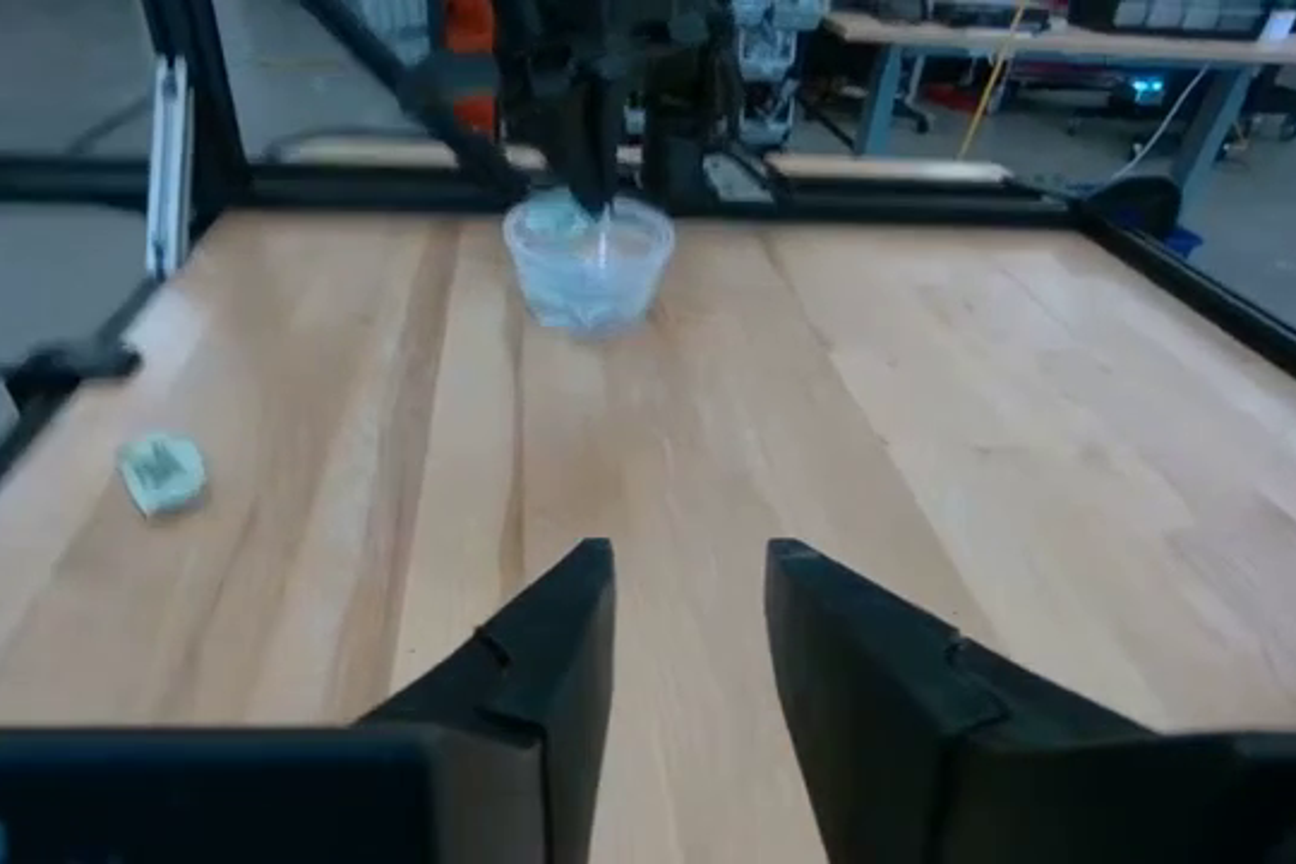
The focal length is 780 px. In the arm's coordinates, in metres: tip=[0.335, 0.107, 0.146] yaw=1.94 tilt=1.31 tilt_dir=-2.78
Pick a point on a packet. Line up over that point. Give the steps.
Packet: at (164, 471)
Spot straight below the gripper: below the image
Error right in the image: about -0.208 m
Error up in the image: about 0.195 m
Image right, in the arm's axes = (cos(yaw), sin(yaw)) = (cos(1.94), sin(1.94)) = (-0.361, 0.933)
Image up, in the arm's axes = (-sin(yaw), cos(yaw)) = (-0.933, -0.361)
Move = error right * image right + error up * image up = -0.208 * (-0.361, 0.933) + 0.195 * (-0.933, -0.361) = (-0.107, -0.264) m
Target = tip + move = (0.335, 0.107) + (-0.107, -0.264) = (0.228, -0.157) m
Distance to move = sqrt((-0.107)^2 + (-0.264)^2) = 0.285 m
Lined up to begin with (within 0.02 m)? 0.285 >= 0.02, so no
